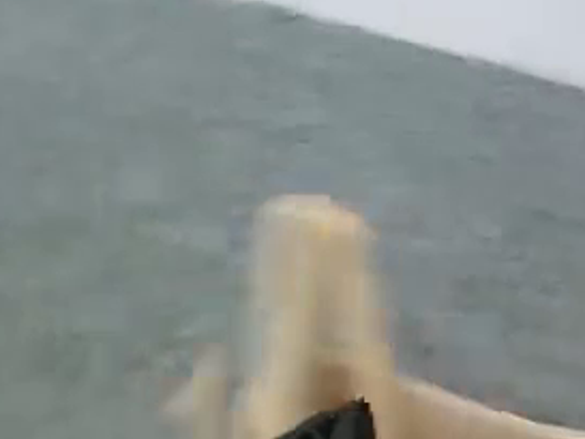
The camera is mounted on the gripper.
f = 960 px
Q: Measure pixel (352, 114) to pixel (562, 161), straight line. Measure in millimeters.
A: Around 96 millimeters, point to point.
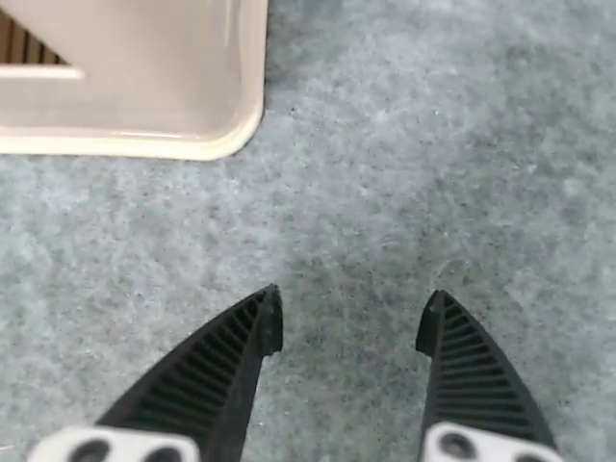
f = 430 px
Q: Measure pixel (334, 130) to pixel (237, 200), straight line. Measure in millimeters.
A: Around 39 millimeters, point to point.
